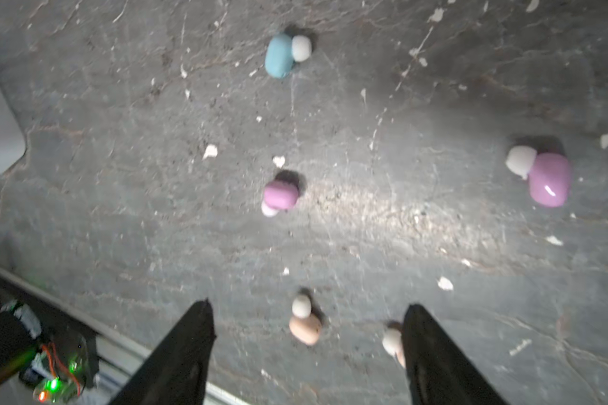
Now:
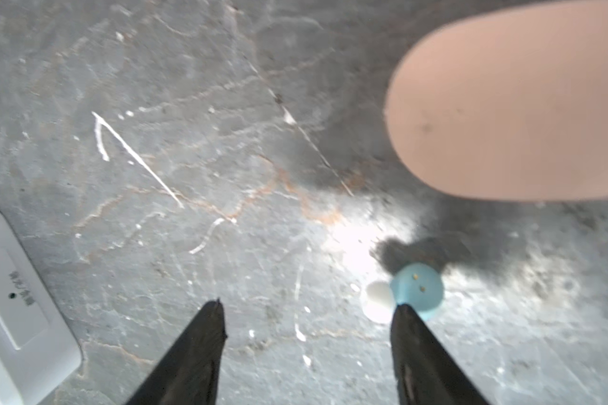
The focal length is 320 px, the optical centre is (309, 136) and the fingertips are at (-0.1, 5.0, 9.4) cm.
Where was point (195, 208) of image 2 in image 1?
out of view
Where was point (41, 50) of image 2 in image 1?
out of view
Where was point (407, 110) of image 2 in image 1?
out of view
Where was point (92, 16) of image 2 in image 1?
out of view
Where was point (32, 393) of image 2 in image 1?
out of view
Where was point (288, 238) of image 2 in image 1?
out of view
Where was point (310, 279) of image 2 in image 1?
[190, 24]
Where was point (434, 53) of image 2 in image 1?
out of view
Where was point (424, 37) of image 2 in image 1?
out of view
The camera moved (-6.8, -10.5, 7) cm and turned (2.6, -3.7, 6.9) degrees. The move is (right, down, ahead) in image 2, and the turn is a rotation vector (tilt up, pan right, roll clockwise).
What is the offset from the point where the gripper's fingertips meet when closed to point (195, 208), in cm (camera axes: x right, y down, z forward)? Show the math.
Same point in image 1: out of view, so can't triangulate
Estimated depth ~ 15.5 cm
Right of the camera ~ -5.5 cm
Down from the camera ~ 3.3 cm
Offset = (right, down, depth) - fingertips = (-5.5, 3.3, 15.5) - (-0.1, 5.0, 9.4) = (-5.4, -1.7, 6.1) cm
Between the fingers? no
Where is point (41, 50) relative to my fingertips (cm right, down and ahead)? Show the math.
Same point in image 1: out of view, so can't triangulate
Estimated depth ~ 17.8 cm
Right of the camera ~ -14.9 cm
Down from the camera ~ -4.5 cm
Offset = (right, down, depth) - fingertips = (-14.9, -4.5, 17.8) - (-0.1, 5.0, 9.4) = (-14.8, -9.5, 8.4) cm
Between the fingers? no
